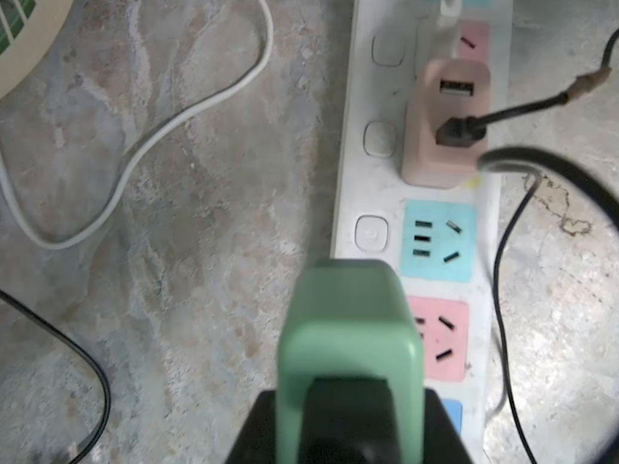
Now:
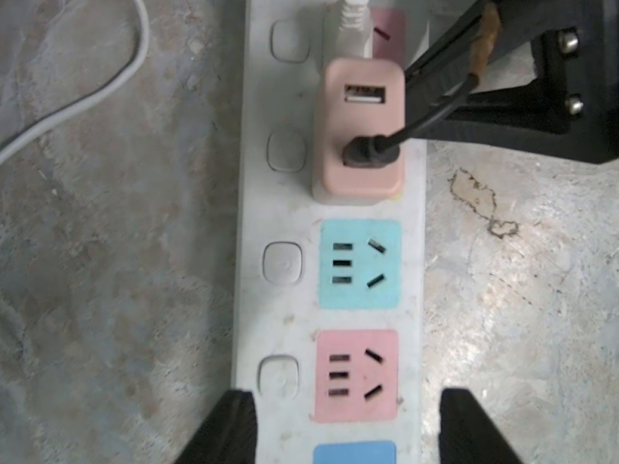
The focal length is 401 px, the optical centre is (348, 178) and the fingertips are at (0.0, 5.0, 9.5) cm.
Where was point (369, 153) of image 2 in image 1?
[461, 131]
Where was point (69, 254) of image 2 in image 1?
[200, 216]
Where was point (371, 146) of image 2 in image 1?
[464, 125]
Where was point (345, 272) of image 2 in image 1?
[424, 247]
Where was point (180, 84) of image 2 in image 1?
[293, 84]
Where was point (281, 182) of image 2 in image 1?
[374, 165]
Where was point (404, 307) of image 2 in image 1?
[476, 283]
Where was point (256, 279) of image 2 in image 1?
[349, 244]
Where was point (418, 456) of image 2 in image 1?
[481, 421]
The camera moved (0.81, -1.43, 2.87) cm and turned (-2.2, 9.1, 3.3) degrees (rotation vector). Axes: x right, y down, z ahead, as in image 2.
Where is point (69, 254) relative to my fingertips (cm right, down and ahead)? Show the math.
Match in image 1: (200, 216)
Lens distortion: small
With the camera's turn undone = (200, 216) rotated by (2.2, -9.1, -3.3) degrees = (125, 214)
Shift in x = 125 − 69 = 56 px
Pixels from centre = 125 − 348 = -223 px
Depth = (focal length × move right − pixels from centre × move ahead) ÷ shift = (401 × 0.81 − (-223) × 2.87) ÷ 56 = (324.81 − (-640.01)) ÷ 56 = 964.82 ÷ 56 = 17.2 cm
Right of the camera ≈ -12.0 cm
Down from the camera ≈ 3.1 cm
Offset = (right, down, depth) − fingertips = (-12.0, 3.1, 17.2) − (0.0, 5.0, 9.5) = (-12.0, -1.9, 7.7) cm
Is that point where the fingertips would close? no
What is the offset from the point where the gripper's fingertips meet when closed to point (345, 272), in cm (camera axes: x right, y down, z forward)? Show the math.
Match in image 1: (424, 247)
Lens distortion: small
With the camera's turn undone = (424, 247) rotated by (2.2, -9.1, -3.3) degrees = (363, 228)
Shift in y = 228 − 272 = -44 px
Pixels from centre = 228 − 178 = 50 px
Depth = (focal length × move down − pixels from centre × move ahead) ÷ shift = (401 × (-1.43) − 50 × 2.87) ÷ (-44) = (-573.43 − 143.5) ÷ (-44) = -716.93 ÷ (-44) = 16.3 cm
Right of the camera ≈ -0.1 cm
Down from the camera ≈ 3.6 cm
Offset = (right, down, depth) − fingertips = (-0.1, 3.6, 16.3) − (0.0, 5.0, 9.5) = (-0.1, -1.4, 6.8) cm
Is that point where the fingertips would close? no
